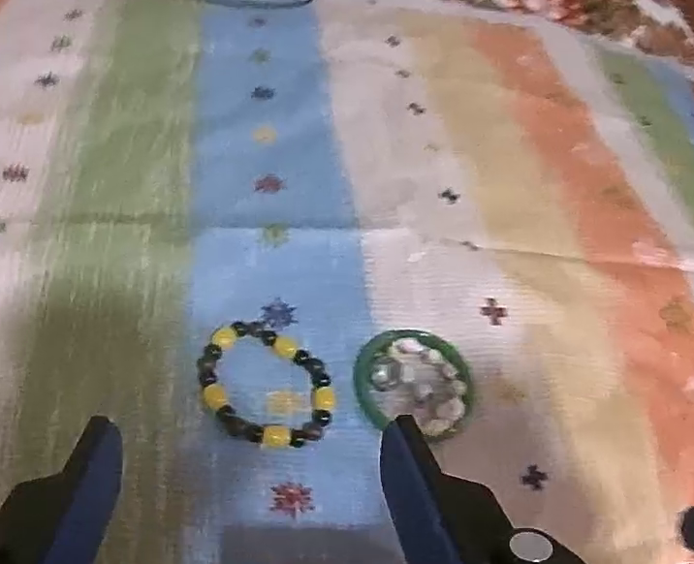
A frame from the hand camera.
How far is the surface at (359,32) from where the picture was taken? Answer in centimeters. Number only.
60.6
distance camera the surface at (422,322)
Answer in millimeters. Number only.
380
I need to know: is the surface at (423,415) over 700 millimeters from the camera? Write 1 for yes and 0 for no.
0
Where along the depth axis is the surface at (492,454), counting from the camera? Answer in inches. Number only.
13.1
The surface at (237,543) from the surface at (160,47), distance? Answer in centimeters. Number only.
44.5
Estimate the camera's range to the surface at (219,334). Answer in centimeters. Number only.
34.2
